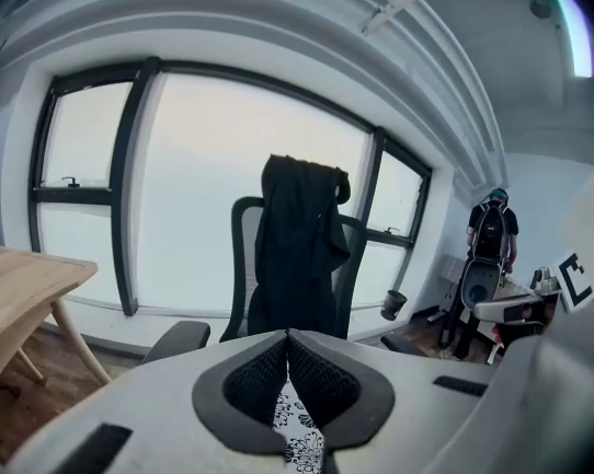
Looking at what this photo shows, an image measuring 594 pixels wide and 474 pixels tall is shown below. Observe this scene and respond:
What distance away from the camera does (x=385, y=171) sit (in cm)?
126.9

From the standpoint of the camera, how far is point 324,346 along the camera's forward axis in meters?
0.081

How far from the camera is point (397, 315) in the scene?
1.473 m

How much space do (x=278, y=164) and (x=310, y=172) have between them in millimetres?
117

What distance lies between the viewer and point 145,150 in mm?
627

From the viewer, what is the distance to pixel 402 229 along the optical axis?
151.8cm

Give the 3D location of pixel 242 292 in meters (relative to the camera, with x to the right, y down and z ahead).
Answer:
(-0.170, 0.177, 0.485)

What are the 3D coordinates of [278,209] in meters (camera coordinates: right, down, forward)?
(-0.057, -0.088, 0.524)

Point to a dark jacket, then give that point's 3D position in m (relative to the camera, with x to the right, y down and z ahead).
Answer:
[298,243], at (0.005, 0.021, 0.519)

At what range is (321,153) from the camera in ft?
3.401

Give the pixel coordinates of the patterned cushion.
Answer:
(298, 442)

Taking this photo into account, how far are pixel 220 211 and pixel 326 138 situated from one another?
821mm

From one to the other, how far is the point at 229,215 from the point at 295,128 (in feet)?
2.175

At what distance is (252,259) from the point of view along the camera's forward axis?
0.497 metres

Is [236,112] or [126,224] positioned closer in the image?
[126,224]

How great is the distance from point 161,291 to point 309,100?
1532 millimetres

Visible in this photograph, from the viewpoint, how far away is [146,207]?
0.694 meters

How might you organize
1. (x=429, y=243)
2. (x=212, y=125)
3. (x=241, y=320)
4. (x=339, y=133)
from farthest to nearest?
(x=429, y=243) > (x=339, y=133) > (x=212, y=125) > (x=241, y=320)

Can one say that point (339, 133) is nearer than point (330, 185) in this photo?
No
